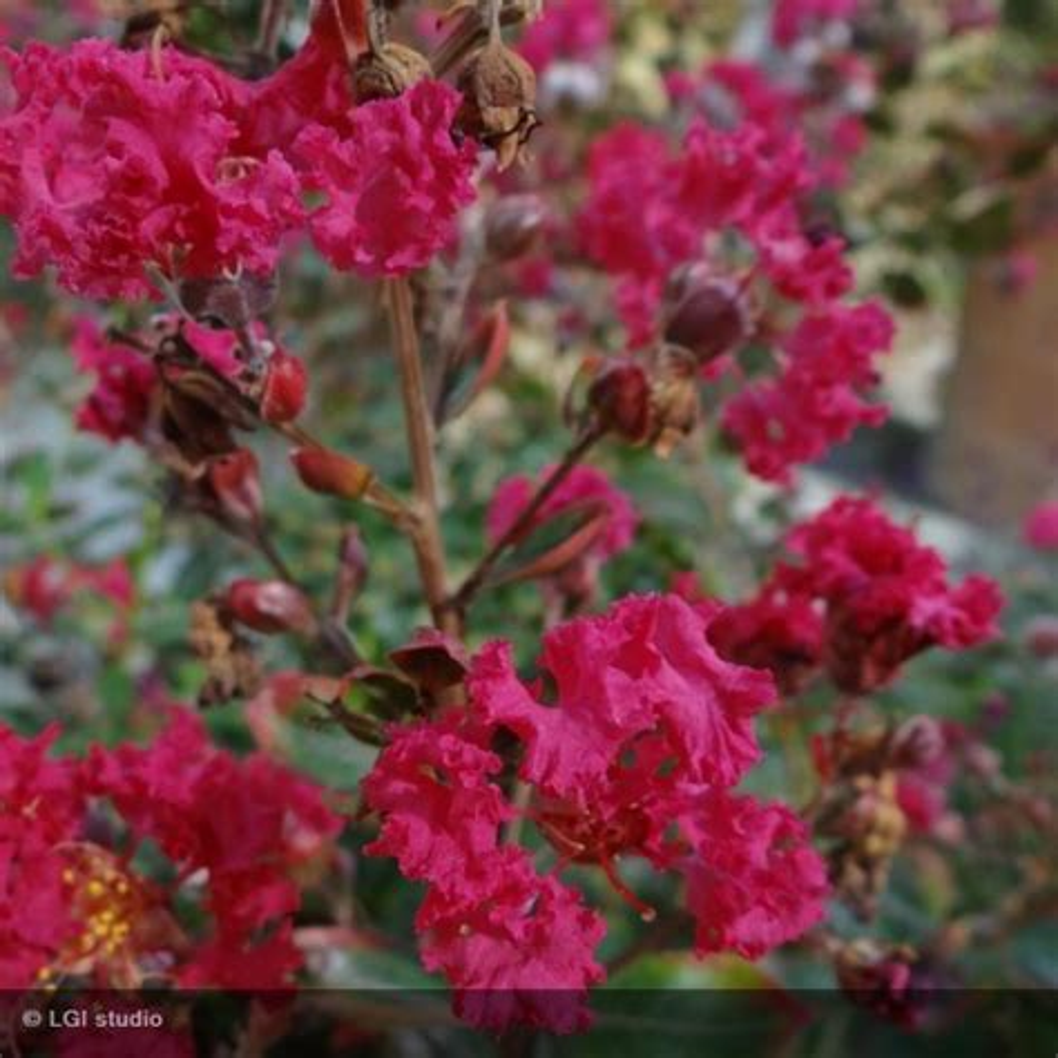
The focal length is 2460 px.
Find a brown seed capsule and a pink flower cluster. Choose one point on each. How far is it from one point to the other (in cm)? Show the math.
Brown seed capsule: at (498, 101), depth ≈ 21.1 cm
Pink flower cluster: at (592, 811), depth ≈ 21.4 cm
Offset across the image ≈ 6.2 cm
Depth offset = 21.4 - 21.1 = 0.3 cm
Total distance = √(offset across the image² + depth offset²) = √(6.2² + 0.3²) = 6.2 cm
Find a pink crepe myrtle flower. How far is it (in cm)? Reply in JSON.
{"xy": [791, 271], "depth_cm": 26.4}
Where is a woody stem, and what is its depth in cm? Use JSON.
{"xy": [418, 451], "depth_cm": 23.5}
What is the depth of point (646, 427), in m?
0.24
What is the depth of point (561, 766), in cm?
20.5
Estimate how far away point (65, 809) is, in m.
0.24
